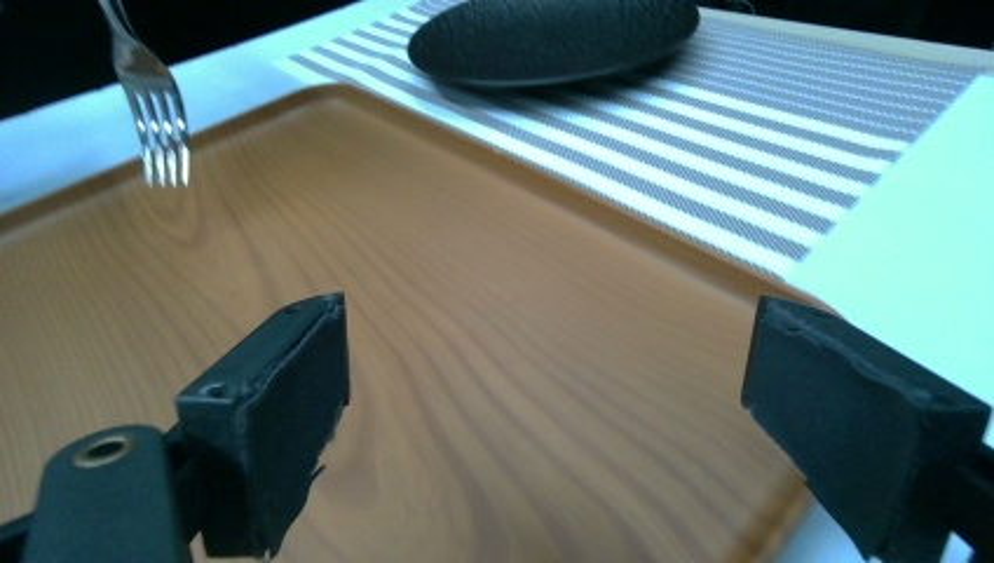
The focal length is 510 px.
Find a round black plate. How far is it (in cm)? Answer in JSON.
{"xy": [498, 43], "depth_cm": 39.7}
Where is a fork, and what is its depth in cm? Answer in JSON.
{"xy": [146, 80], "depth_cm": 28.6}
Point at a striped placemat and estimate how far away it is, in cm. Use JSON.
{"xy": [739, 139], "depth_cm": 27.4}
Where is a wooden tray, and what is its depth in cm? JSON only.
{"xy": [549, 439], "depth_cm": 15.9}
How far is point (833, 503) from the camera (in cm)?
7.9
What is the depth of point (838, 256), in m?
0.20
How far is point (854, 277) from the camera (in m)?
0.20
